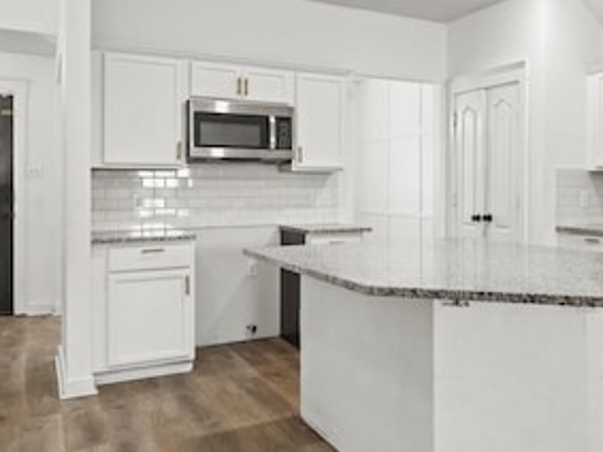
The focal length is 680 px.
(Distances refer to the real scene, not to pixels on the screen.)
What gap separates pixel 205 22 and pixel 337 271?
10.6 feet

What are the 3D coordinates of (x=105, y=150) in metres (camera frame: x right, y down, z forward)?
(-1.22, -0.50, 4.75)

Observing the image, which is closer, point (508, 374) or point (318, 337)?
point (508, 374)

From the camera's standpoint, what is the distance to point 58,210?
6977mm

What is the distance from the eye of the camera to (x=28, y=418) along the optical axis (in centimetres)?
390

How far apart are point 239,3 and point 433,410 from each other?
149 inches

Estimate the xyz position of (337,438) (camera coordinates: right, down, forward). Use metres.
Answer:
(0.17, 0.93, 3.07)

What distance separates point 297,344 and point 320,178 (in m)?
1.37

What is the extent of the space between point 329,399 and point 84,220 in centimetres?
193

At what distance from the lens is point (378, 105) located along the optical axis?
702cm

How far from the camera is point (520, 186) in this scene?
4.80m

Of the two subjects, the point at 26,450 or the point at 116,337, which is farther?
the point at 116,337

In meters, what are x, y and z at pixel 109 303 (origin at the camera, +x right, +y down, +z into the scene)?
(-1.10, 0.46, 4.43)

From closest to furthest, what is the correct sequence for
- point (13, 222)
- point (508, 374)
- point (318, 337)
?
point (508, 374) < point (318, 337) < point (13, 222)

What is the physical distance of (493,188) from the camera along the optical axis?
511 centimetres

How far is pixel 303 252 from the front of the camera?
3114mm

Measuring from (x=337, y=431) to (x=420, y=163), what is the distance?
11.8ft

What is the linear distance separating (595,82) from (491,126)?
0.86 m

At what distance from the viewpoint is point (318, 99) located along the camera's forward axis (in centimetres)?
526

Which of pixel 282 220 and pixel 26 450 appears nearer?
pixel 26 450

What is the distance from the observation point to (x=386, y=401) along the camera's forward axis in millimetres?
2600

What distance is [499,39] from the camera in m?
5.00

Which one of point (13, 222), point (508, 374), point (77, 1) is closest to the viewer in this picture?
point (508, 374)
